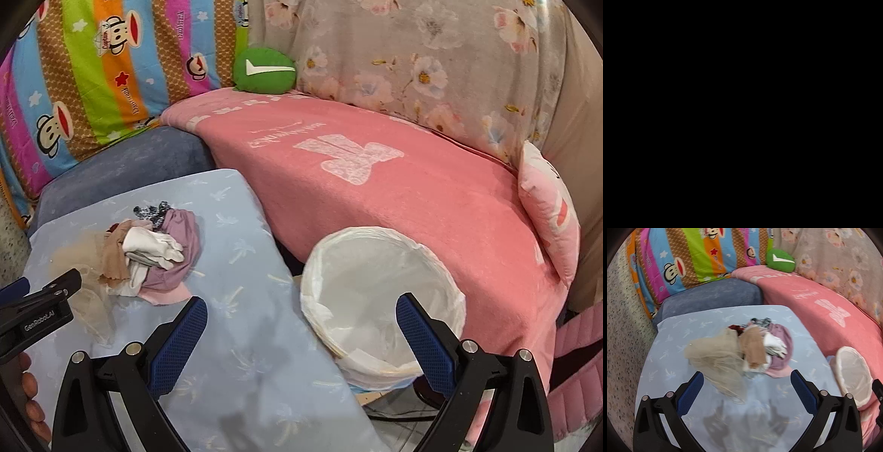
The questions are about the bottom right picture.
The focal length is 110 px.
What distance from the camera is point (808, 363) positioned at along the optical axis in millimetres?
279

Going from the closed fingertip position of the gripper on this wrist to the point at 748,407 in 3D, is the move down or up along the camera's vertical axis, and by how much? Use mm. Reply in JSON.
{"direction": "down", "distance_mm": 116}

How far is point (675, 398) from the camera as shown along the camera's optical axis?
0.06 metres

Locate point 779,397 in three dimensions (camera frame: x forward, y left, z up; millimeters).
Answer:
(220, -76, -135)

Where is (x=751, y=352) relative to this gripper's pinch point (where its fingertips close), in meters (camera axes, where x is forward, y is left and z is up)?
(0.092, -0.008, 0.011)

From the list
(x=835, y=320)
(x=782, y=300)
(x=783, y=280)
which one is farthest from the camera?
(x=783, y=280)

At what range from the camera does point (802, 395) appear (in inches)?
3.18

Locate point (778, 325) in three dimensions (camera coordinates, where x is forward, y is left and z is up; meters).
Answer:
(0.339, -0.101, 0.050)

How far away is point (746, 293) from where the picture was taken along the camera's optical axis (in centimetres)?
68.2

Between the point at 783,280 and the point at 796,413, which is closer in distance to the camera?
the point at 796,413

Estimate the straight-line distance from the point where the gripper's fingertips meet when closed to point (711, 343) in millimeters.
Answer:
130

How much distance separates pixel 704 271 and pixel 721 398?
35.95 inches

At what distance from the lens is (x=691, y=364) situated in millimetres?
277

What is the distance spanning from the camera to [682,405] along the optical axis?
0.06 meters

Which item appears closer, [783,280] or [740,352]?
[740,352]

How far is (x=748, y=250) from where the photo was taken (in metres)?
0.75

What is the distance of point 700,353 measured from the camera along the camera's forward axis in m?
0.23

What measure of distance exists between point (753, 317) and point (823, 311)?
35.3 cm

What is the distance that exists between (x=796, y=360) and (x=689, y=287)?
93.2cm

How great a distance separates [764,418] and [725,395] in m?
0.11

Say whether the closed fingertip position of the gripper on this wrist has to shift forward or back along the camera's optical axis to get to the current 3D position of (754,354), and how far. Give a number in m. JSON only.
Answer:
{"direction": "forward", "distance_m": 0.090}

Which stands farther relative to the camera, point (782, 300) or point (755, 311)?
point (782, 300)

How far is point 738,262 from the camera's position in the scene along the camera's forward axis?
0.82 meters

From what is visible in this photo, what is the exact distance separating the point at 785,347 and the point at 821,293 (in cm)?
65.0

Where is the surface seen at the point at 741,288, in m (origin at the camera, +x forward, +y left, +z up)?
(0.685, 0.043, 0.365)

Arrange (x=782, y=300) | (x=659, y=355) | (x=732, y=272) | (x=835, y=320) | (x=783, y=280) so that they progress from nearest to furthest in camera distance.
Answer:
1. (x=659, y=355)
2. (x=835, y=320)
3. (x=782, y=300)
4. (x=783, y=280)
5. (x=732, y=272)

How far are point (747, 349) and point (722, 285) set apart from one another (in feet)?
2.35
